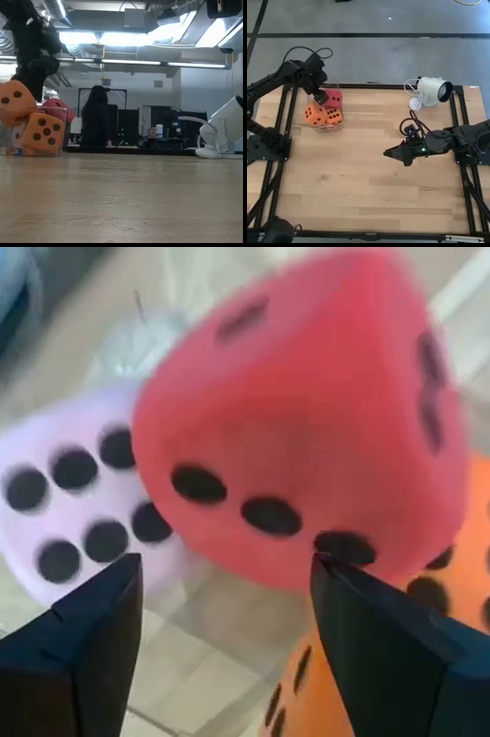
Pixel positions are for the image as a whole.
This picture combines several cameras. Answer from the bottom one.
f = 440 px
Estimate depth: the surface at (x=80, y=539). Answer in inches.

That's 6 inches.

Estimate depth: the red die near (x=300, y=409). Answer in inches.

That's 4 inches.

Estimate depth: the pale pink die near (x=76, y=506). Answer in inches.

That's 6 inches.

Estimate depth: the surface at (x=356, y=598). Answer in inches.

That's 3 inches.

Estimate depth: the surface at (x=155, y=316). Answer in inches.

That's 10 inches.

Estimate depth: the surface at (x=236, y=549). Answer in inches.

That's 6 inches.

